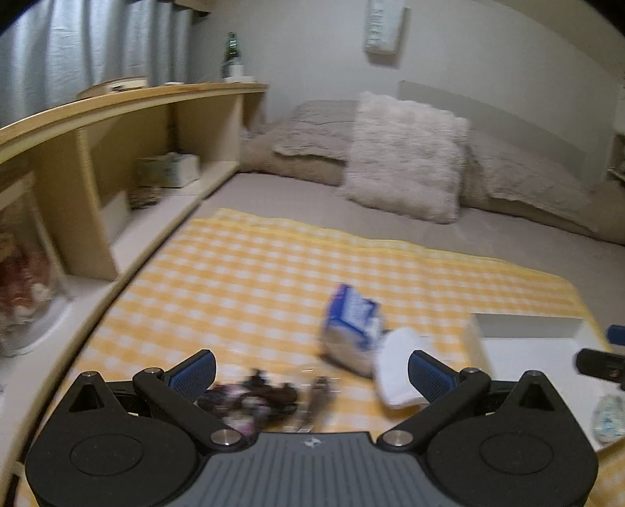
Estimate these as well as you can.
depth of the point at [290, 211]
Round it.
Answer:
28 in
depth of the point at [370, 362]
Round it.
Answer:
14 in
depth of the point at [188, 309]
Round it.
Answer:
16 in
